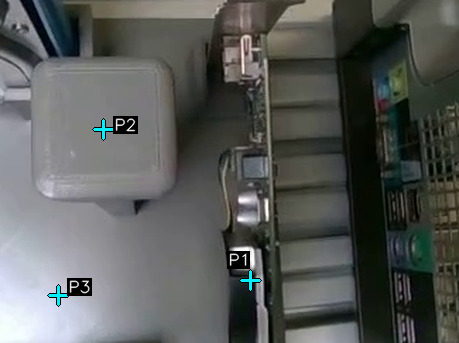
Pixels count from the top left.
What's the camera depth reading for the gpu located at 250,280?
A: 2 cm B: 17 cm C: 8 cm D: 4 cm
B
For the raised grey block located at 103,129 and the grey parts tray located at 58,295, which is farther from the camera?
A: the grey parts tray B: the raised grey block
A
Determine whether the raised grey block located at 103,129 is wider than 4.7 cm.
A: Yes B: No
B
